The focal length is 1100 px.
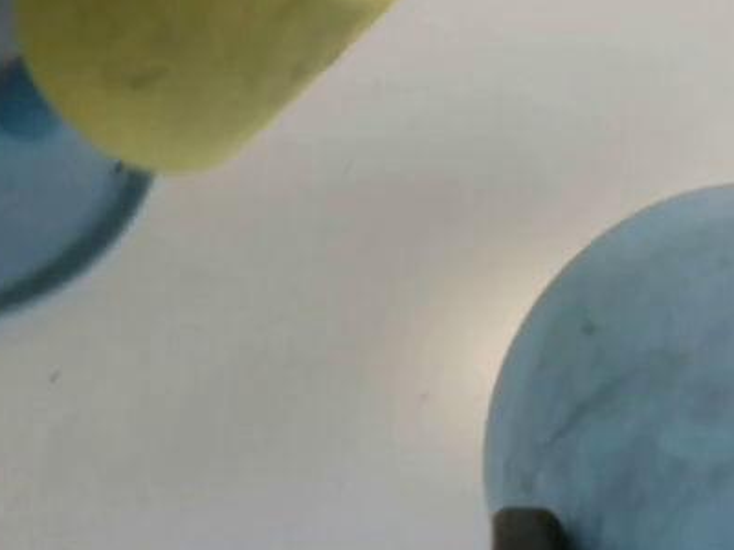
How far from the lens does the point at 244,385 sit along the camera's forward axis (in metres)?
0.411

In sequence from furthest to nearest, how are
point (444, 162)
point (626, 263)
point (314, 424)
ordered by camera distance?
point (444, 162)
point (314, 424)
point (626, 263)

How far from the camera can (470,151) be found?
544 mm

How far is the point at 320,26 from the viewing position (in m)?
0.271

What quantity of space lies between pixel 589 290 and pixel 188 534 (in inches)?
10.87

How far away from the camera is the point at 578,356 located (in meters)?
0.121

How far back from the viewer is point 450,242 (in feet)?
1.690

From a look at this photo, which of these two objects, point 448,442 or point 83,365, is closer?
point 83,365

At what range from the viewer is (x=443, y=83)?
540mm

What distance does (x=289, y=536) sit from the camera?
0.407 metres

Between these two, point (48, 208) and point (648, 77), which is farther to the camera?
point (648, 77)

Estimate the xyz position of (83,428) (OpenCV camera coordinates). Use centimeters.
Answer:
(-9.0, 4.9, 36.1)

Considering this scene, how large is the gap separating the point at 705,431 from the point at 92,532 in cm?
28.8

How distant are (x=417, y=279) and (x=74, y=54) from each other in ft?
0.755

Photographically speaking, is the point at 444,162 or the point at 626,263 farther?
the point at 444,162

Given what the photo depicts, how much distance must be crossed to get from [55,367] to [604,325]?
0.271 meters

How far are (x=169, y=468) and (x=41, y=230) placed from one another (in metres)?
0.089

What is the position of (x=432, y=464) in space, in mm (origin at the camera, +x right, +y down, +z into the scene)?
(28, 81, 470)

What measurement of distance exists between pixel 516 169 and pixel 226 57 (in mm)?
309

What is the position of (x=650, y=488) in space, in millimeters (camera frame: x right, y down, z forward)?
(26, 19, 99)

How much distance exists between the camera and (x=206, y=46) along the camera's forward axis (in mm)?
277

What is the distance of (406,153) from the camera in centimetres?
50.9

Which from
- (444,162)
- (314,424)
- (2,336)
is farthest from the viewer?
(444,162)
